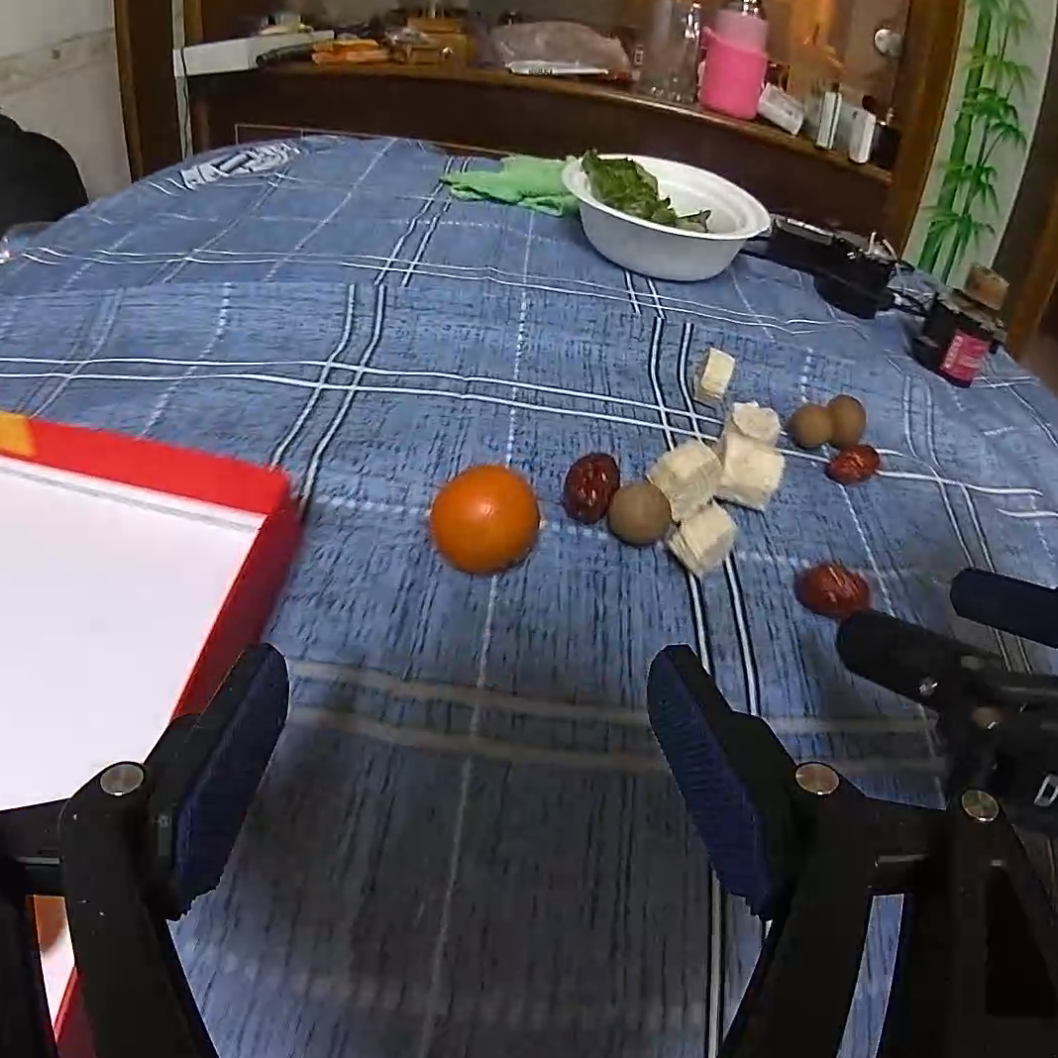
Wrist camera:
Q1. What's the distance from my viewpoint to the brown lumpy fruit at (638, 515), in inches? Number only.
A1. 7.8

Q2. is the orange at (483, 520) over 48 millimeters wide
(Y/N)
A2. N.

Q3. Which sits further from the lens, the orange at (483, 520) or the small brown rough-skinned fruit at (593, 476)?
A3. small brown rough-skinned fruit

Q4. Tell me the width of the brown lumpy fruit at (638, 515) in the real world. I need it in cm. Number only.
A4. 2.2

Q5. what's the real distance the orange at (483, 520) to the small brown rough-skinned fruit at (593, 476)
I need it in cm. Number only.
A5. 5.3

